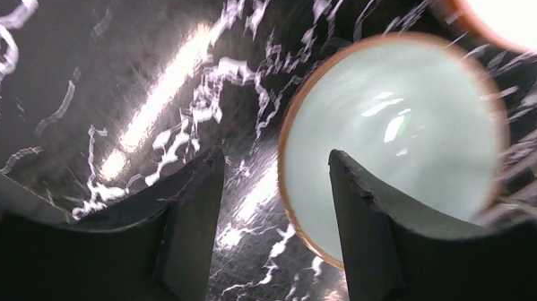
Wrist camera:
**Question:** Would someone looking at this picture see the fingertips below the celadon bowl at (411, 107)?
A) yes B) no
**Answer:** A) yes

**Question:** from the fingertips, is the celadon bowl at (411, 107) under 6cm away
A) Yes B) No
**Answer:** B) No

